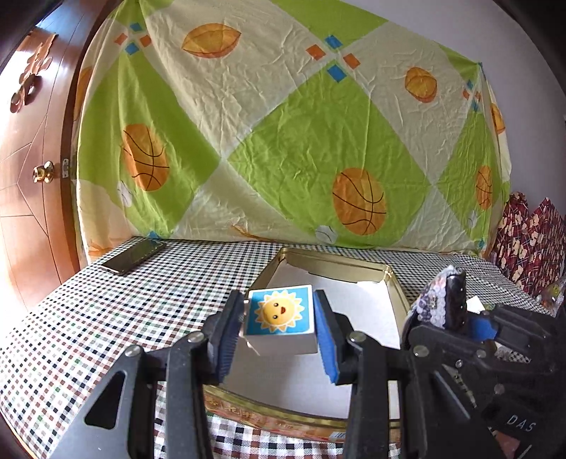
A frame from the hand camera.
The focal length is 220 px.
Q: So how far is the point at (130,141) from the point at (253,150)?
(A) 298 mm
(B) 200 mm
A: (A)
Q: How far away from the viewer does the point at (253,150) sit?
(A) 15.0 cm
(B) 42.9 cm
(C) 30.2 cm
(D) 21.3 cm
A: (B)
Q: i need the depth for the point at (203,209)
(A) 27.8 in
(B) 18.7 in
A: (B)
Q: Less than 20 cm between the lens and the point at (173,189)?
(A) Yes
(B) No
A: (B)
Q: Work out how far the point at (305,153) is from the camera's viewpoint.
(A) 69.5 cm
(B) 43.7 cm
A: (B)
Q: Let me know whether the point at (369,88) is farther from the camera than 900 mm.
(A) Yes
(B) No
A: (B)
